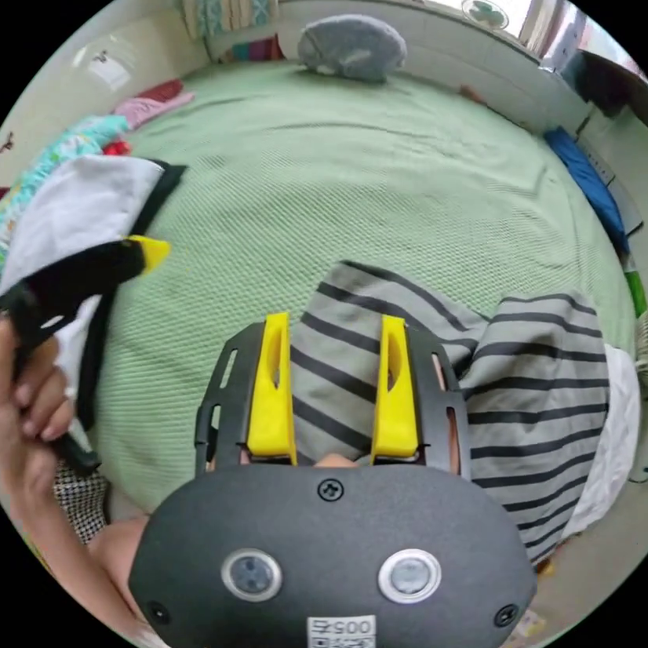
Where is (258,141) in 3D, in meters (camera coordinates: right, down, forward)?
(-0.130, -0.341, 0.321)

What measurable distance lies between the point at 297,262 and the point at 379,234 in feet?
0.33

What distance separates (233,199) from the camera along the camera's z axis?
0.880 ft

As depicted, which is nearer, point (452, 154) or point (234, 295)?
point (234, 295)

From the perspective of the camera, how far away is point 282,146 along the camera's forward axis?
31.2 cm

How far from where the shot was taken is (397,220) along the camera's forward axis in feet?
0.82

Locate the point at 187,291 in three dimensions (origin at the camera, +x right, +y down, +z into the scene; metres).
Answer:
(-0.160, -0.038, 0.229)

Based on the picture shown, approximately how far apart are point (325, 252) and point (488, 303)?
195mm

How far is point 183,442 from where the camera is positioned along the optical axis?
0.18 m

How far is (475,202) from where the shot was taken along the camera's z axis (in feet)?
0.88

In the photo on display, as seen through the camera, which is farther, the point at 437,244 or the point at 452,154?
the point at 452,154

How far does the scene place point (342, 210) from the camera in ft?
0.83

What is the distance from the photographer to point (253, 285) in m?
0.23

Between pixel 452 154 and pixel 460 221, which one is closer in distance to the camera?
pixel 460 221

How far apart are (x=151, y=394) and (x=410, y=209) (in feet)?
1.28

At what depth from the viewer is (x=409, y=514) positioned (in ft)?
0.12

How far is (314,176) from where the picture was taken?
0.28 m

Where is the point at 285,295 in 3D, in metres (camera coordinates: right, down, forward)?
(-0.039, -0.029, 0.220)

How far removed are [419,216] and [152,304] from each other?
36.0cm

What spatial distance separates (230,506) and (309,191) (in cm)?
31.9

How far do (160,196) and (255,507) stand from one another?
1.361 ft
